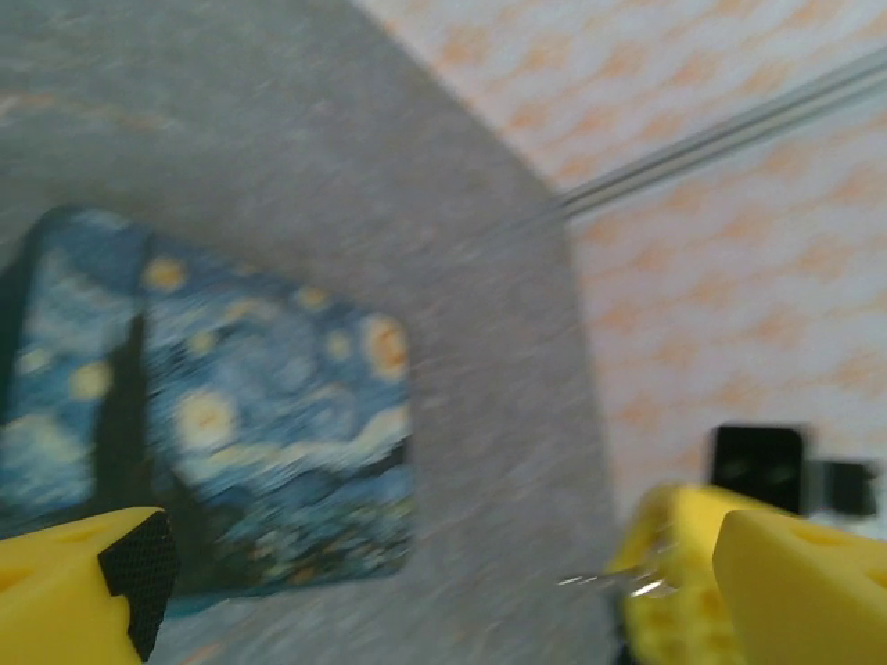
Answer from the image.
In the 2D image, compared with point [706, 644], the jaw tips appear higher.
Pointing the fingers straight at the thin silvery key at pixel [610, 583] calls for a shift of 2.1 in right and 3.0 in down.
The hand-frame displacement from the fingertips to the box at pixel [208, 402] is 3.4 in left, 1.5 in down and 3.8 in forward.
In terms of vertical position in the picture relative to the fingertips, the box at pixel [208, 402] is further up.
